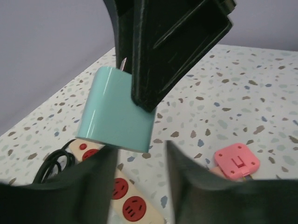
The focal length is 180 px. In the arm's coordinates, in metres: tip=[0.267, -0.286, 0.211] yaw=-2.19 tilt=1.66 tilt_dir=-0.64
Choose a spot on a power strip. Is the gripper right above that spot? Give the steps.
Power strip: at (128, 198)
Spot straight below the gripper: (142, 143)
Gap right in the image ≈ -0.060 m
Gap up in the image ≈ 0.025 m (measured parallel to the ground, though from here the point appears below the landing spot)
Image right, in the arm's axes = (cos(yaw), sin(yaw)) = (cos(-2.19), sin(-2.19)) = (-0.580, -0.814)
Image up, in the arm's axes = (-sin(yaw), cos(yaw)) = (0.814, -0.580)
Move = gap right · image right + gap up · image up = -0.060 · (-0.580, -0.814) + 0.025 · (0.814, -0.580) = (0.055, 0.034) m
Goal = tip + move = (0.267, -0.286) + (0.055, 0.034) = (0.322, -0.252) m
Distance to move = √(0.055² + 0.034²) = 0.065 m
Lined up (within 0.02 m)? 0.065 ≥ 0.02, so no
